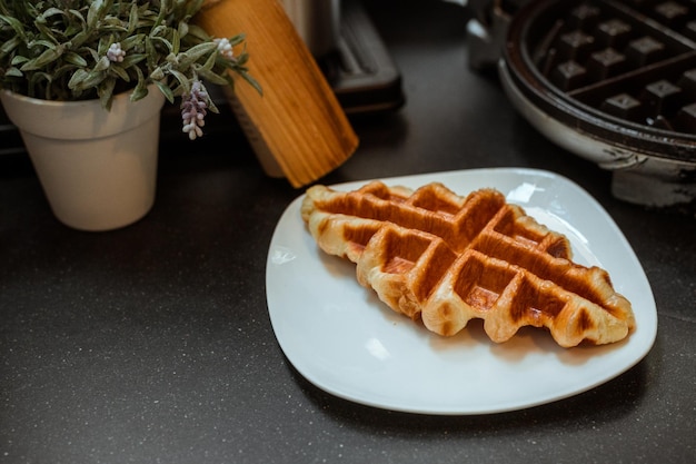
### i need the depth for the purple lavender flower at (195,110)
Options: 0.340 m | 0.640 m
0.640 m

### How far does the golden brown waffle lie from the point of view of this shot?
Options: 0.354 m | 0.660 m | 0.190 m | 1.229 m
0.660 m

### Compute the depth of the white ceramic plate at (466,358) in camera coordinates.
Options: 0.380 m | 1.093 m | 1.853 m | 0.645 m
0.645 m

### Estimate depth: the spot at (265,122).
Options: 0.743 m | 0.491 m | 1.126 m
0.743 m

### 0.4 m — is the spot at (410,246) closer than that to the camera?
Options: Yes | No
No

